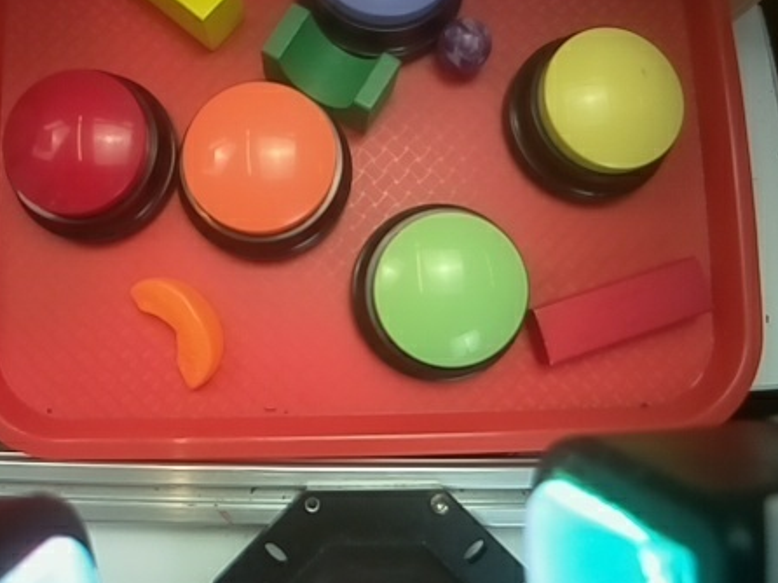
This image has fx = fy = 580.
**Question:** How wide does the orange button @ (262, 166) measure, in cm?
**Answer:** 7.0 centimetres

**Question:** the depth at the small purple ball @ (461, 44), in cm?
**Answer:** 27.2 centimetres

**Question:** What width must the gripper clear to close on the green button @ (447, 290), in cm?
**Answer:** 7.1 centimetres

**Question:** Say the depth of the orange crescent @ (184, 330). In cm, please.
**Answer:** 27.5 centimetres

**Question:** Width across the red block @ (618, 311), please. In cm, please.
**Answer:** 3.0 centimetres

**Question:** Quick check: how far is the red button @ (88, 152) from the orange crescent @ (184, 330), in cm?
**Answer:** 9.1 centimetres

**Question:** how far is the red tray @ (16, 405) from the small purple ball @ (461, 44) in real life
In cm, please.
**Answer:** 27.9 centimetres

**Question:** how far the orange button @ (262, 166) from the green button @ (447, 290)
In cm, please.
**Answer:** 9.9 centimetres

